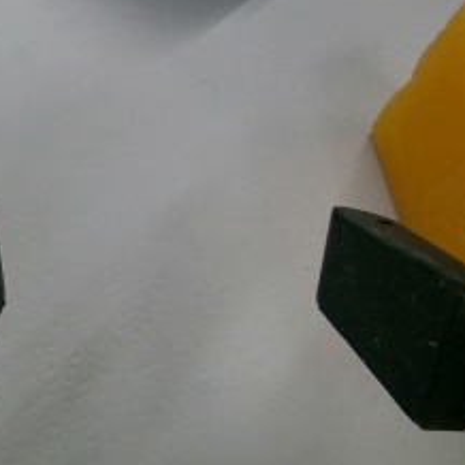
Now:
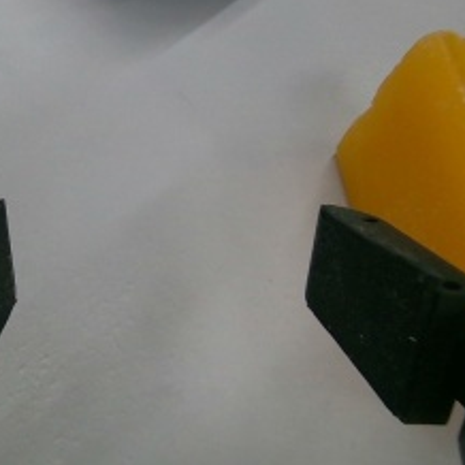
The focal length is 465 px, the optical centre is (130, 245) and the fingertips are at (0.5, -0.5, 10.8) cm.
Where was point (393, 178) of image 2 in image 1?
[439, 154]
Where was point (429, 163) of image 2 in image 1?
out of view
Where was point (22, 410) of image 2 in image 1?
[53, 412]
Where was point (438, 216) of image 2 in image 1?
out of view
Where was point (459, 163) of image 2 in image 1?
out of view
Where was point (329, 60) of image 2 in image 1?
[361, 35]
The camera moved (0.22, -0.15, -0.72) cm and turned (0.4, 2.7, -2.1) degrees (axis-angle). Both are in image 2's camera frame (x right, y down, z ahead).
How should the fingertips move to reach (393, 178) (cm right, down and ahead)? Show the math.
In image 1: (439, 154)
Lens distortion: small
Corrected for the turn = (439, 154) rotated by (-0.4, -2.7, 2.1) degrees = (411, 171)
Disparity in x = 411 - 393 = 18 px
Pixels from centre = 411 - 130 = 281 px
Depth = (focal length * move right - pixels from centre * move ahead) / disparity = (465 * 0.22 - 281 * (-0.72)) / 18 = (102.3 - (-202.32)) / 18 = 304.62 / 18 = 16.9 cm
Right of the camera = (x - centre x) * depth / focal length = (393 - 130) * 16.9 / 465 = 9.6 cm
Down from the camera = (y - centre y) * depth / focal length = (178 - 245) * 16.9 / 465 = -2.4 cm
From the fingertips = (right, down, depth) - fingertips = (9.6, -2.4, 16.9) - (0.5, -0.5, 10.8) = (9.1, -1.9, 6.1) cm
Is that point where the fingertips would close? no
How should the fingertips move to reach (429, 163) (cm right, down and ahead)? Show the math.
In image 1: out of view, so can't triangulate
Depth by eye ≈ 14.4 cm
Right of the camera ≈ 9.4 cm
Down from the camera ≈ -2.6 cm
From the fingertips = (right, down, depth) - fingertips = (9.4, -2.6, 14.4) - (0.5, -0.5, 10.8) = (8.9, -2.1, 3.6) cm
Is that point where the fingertips would close? no
